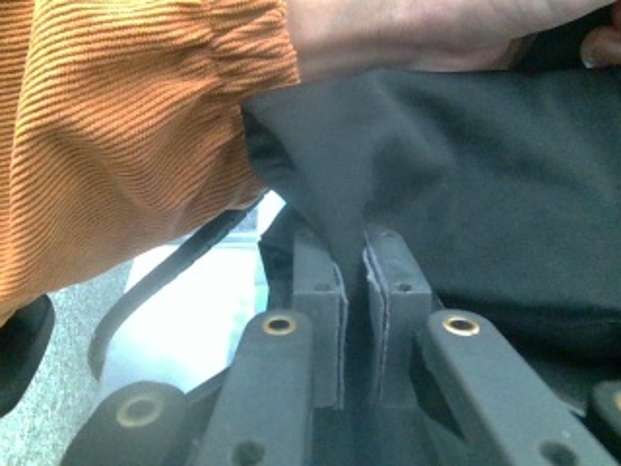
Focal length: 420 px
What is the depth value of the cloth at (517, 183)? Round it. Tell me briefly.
16 centimeters.

